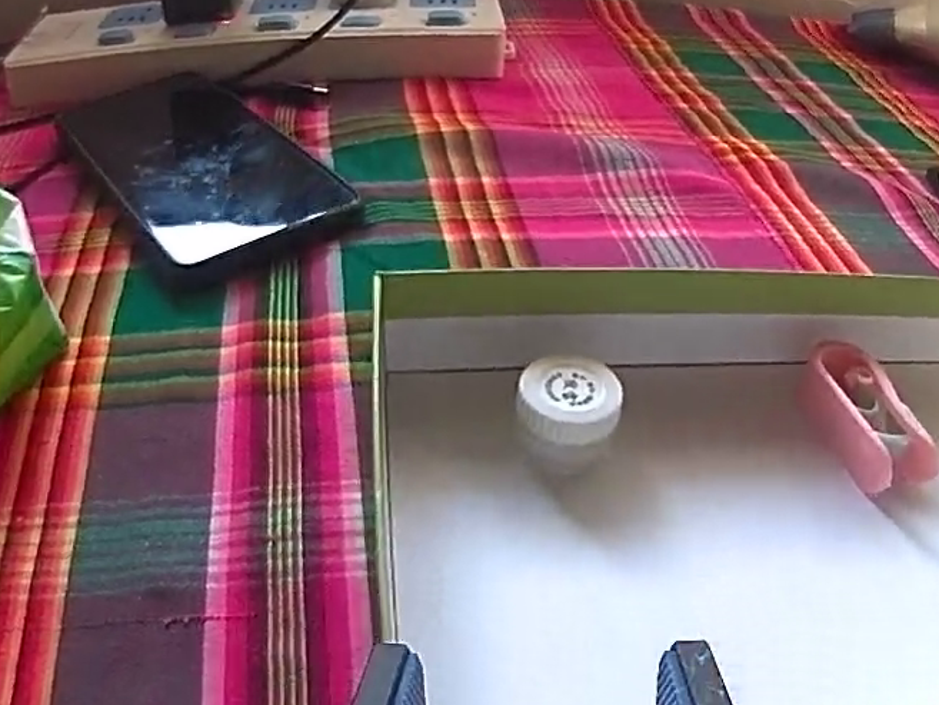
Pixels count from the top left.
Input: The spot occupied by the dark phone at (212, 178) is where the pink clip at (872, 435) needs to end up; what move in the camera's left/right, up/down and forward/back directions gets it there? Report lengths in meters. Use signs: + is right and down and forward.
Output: (-0.213, -0.097, +0.076)
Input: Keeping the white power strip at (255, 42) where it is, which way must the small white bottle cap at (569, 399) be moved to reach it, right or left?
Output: left
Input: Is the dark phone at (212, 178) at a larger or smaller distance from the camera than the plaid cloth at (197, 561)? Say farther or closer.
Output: farther
